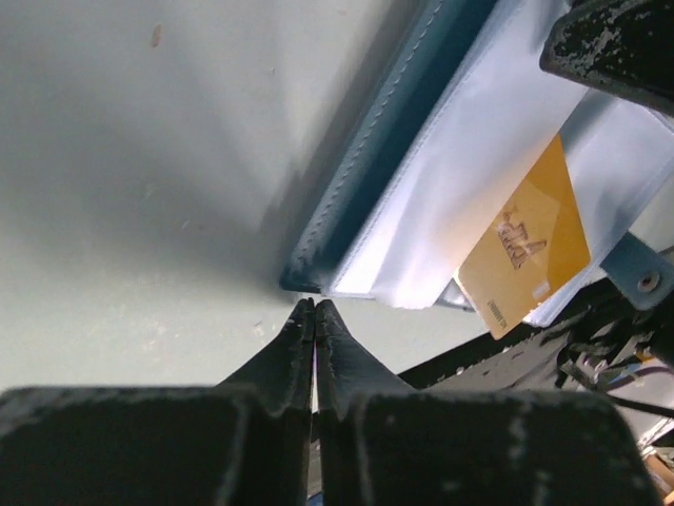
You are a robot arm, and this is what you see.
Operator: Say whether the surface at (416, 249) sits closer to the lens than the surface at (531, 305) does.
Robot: yes
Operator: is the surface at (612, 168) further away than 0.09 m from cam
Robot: yes
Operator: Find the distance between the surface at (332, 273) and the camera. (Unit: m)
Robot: 0.140 m
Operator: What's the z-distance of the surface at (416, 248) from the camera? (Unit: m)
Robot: 0.143 m
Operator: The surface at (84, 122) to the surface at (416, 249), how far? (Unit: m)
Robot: 0.097 m
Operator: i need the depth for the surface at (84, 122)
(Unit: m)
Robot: 0.090 m
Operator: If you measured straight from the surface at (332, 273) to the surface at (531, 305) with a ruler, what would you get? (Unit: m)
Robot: 0.100 m
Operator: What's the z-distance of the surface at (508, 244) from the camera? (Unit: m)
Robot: 0.169 m
